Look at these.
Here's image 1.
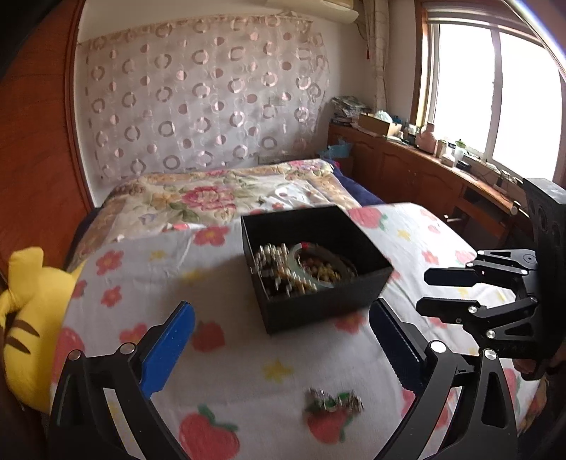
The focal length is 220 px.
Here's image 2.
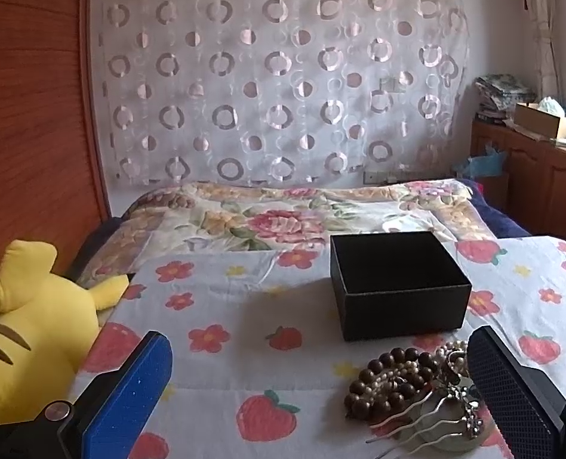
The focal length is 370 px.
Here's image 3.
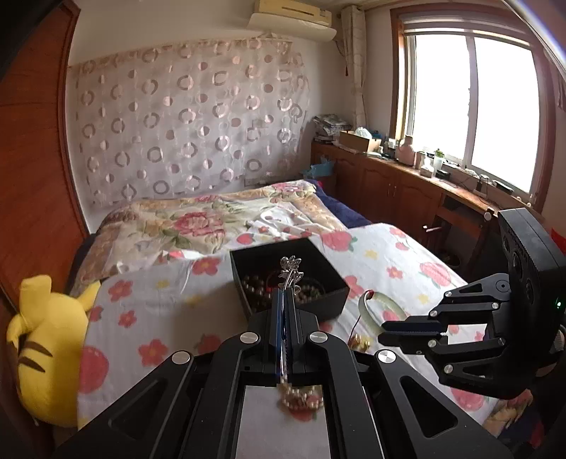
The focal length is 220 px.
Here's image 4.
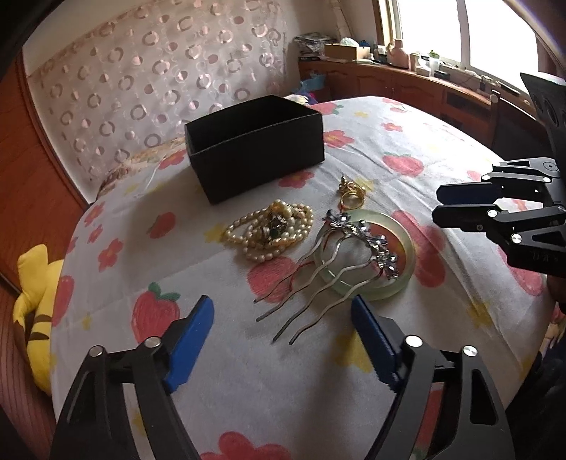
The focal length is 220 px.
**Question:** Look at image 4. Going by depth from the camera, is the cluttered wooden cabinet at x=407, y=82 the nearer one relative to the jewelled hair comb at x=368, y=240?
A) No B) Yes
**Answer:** A) No

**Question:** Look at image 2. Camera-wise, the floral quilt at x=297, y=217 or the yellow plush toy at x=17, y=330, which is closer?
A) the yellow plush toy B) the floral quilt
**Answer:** A) the yellow plush toy

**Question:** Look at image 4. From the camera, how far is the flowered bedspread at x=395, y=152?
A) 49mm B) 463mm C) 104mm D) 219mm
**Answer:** D) 219mm

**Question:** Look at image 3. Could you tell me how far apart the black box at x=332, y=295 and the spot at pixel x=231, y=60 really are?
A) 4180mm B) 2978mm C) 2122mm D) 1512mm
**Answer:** C) 2122mm

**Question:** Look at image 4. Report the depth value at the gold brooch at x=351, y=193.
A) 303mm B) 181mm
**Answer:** B) 181mm

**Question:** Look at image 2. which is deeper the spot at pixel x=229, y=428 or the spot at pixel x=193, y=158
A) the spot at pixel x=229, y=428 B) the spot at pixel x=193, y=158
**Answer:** B) the spot at pixel x=193, y=158

